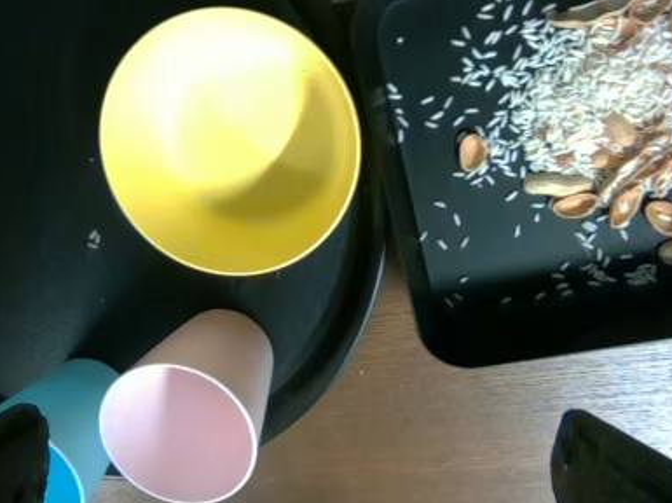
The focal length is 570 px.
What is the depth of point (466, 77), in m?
0.274
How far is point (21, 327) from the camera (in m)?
0.361
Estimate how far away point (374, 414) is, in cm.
34.1
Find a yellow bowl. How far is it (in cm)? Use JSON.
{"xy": [229, 131], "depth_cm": 29.6}
